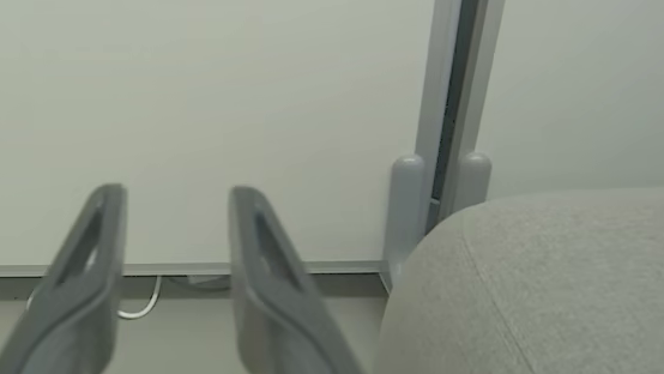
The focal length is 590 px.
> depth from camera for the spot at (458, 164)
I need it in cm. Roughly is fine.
80cm
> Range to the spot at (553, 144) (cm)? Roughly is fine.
80cm
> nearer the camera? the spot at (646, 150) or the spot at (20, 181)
the spot at (20, 181)
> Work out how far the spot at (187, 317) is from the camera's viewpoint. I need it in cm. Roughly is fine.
83cm
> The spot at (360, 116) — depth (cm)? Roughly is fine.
74cm
